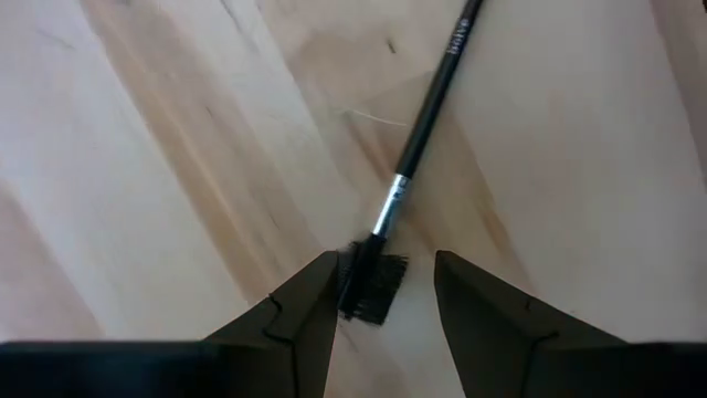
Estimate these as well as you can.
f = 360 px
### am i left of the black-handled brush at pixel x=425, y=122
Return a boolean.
True

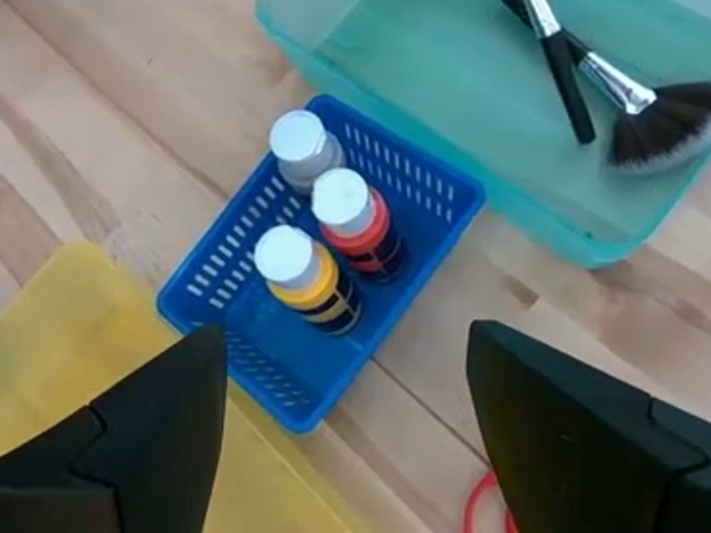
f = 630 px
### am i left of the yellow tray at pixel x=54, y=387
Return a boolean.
False

